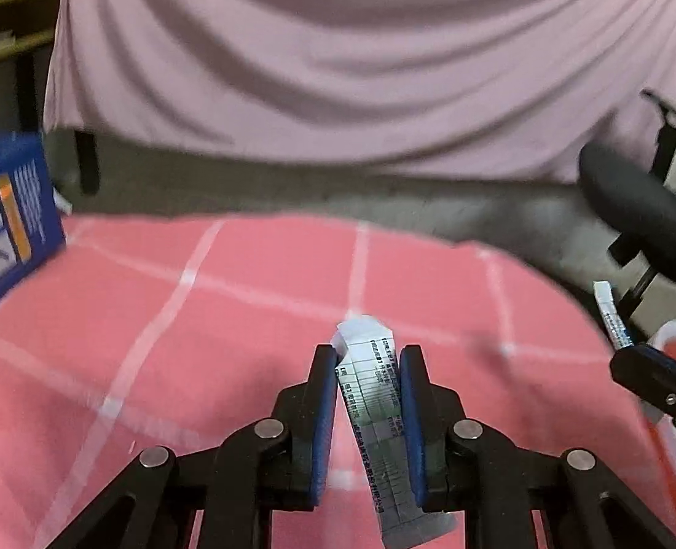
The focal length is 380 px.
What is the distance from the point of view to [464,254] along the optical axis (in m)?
0.284

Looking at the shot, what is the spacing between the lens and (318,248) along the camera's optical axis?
0.259m

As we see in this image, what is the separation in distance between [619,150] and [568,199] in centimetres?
23.9

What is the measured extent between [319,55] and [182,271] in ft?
2.473

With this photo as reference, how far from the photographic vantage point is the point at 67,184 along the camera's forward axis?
41.95 inches

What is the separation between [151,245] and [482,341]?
22.3 cm

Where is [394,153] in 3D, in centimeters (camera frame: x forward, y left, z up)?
(90.5, -13.9, 30.2)

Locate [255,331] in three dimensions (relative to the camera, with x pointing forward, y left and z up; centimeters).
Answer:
(19.7, 4.4, -3.1)

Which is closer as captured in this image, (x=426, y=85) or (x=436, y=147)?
(x=426, y=85)

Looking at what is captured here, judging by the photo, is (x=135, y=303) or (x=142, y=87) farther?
(x=142, y=87)

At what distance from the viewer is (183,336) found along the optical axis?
0.595 feet

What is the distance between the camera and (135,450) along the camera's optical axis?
0.414 ft

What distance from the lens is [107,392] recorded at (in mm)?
143

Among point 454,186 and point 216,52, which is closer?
point 216,52

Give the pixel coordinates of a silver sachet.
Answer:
(381, 425)

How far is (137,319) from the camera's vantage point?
0.181 m

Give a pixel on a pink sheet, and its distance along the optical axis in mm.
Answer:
[362, 32], 740 mm

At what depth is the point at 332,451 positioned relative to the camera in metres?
0.150

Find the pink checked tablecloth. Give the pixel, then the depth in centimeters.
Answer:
(214, 314), 20.0 centimeters

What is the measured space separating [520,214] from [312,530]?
45.53 inches
